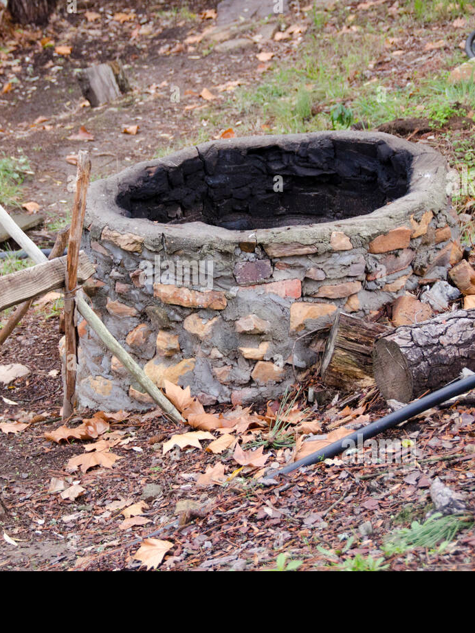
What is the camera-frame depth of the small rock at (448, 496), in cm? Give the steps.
Edges: (430, 485), (462, 512)
True span across the line of sight ≈ 12.0 cm
Apparent span = √((462 − 430)² + (512 − 485)²) = 42 px
Focal length ≈ 770 px
Depth = focal length × true span ÷ apparent span = 770 × 12.0 ÷ 42 = 220.0 cm
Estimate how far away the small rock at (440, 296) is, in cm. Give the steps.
Edges: (454, 286), (433, 311)
True span across the line of sight ≈ 15.3 cm
Apparent span = √((454 − 433)² + (311 − 286)²) = 33 px
Depth = focal length × true span ÷ apparent span = 770 × 15.3 ÷ 33 = 357.0 cm
